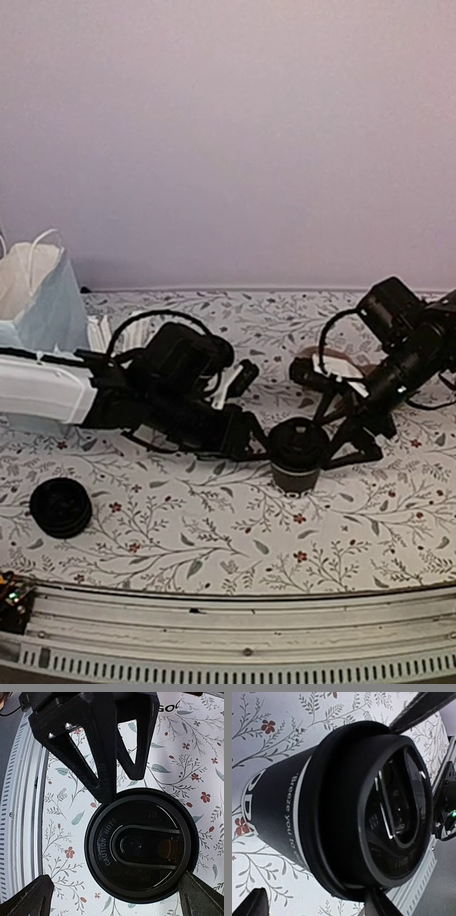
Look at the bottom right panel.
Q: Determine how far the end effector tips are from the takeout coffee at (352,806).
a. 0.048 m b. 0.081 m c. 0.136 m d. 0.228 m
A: a
